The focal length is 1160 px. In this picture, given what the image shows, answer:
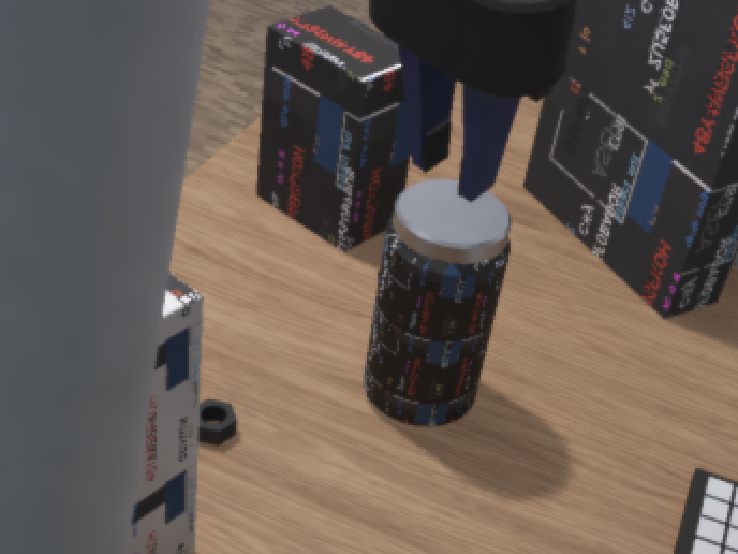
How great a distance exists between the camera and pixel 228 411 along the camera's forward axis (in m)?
0.743

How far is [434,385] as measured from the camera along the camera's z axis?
2.424 feet

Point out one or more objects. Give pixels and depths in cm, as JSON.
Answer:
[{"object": "jar", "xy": [436, 303], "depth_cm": 69.8}, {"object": "box", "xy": [333, 125], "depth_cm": 86.0}, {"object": "nut", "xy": [219, 428], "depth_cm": 73.1}]

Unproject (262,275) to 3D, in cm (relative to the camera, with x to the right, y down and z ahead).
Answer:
(-7.7, 0.0, 87.7)

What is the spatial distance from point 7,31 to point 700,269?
721mm

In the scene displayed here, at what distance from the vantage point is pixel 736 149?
802 millimetres

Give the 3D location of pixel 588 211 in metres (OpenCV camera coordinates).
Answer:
(0.181, -0.054, 0.943)

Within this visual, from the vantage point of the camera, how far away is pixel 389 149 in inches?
34.80

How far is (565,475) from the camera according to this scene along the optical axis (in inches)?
29.44

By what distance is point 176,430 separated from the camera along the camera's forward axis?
1.956 feet

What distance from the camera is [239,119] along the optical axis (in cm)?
237.5

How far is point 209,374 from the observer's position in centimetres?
78.7
